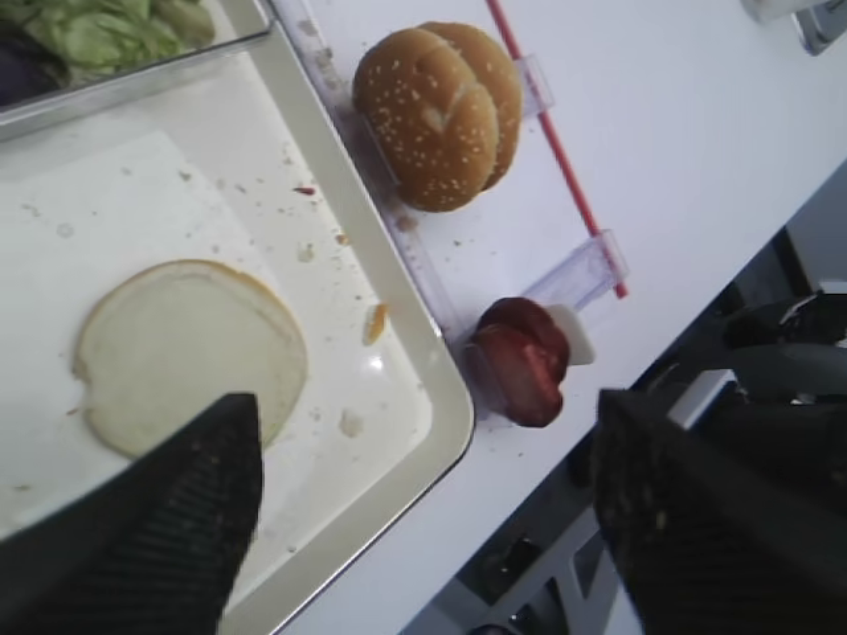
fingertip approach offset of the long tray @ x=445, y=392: 20.1 cm
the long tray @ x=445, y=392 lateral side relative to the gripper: Right
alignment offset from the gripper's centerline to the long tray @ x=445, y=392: Right by 1.2 cm; down by 10.9 cm
